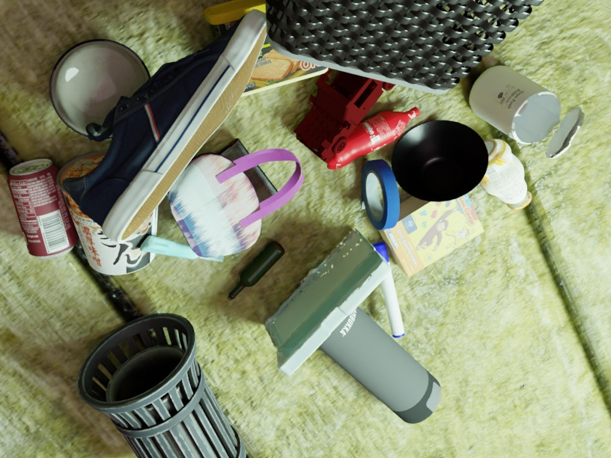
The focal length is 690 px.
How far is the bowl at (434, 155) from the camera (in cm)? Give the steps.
Edges: (391, 160), (488, 160)
Physical span ≈ 13.2 cm
Span in the image = 488 - 391 = 97 px
Depth = focal length · physical span / span in the image = 690 · 13.2 / 97 = 93.9 cm
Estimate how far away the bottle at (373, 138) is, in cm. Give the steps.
Edges: (328, 161), (419, 115)
Physical span ≈ 13.5 cm
Span in the image = √((419 - 328)² + (161 - 115)²) = 102 px
Depth = focal length · physical span / span in the image = 690 · 13.5 / 102 = 91.3 cm
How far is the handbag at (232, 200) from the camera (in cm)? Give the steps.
Edges: (169, 191), (297, 191)
Physical span ≈ 16.2 cm
Span in the image = 297 - 169 = 128 px
Depth = focal length · physical span / span in the image = 690 · 16.2 / 128 = 87.3 cm
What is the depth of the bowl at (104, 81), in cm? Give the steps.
Edges: (60, 118), (132, 50)
Physical span ≈ 11.8 cm
Span in the image = √((132 - 60)² + (118 - 50)²) = 99 px
Depth = focal length · physical span / span in the image = 690 · 11.8 / 99 = 82.2 cm
